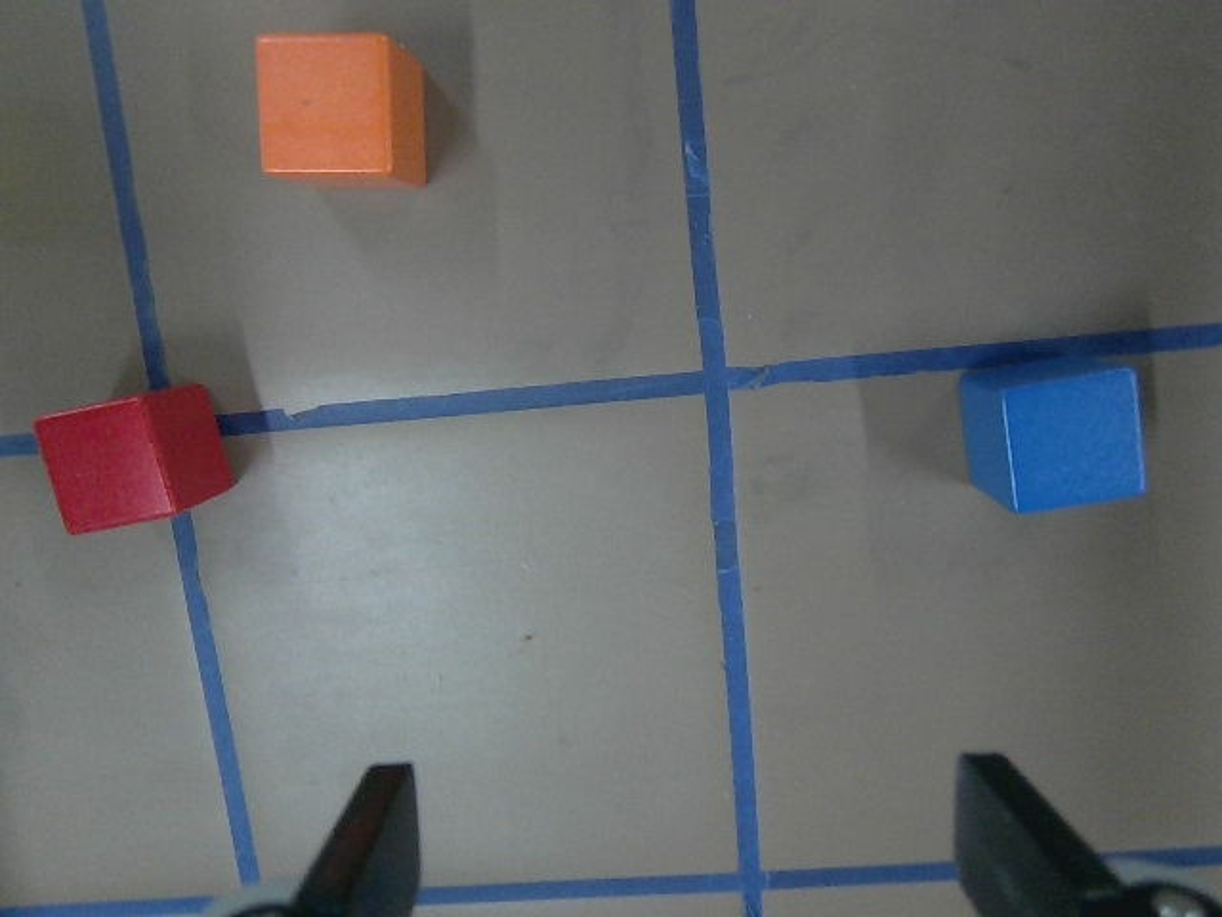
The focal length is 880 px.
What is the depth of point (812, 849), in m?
0.418
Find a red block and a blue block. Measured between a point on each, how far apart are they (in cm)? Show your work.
Red block: at (128, 459), depth ≈ 34.9 cm
Blue block: at (1051, 425), depth ≈ 32.6 cm
Gap across the image ≈ 35.4 cm
Depth gap = 34.9 - 32.6 = 2.3 cm
Distance = √(gap across the image² + depth gap²) = √(35.4² + 2.3²) = 35.5 cm
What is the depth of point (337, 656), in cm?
41.2
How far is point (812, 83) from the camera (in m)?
0.355
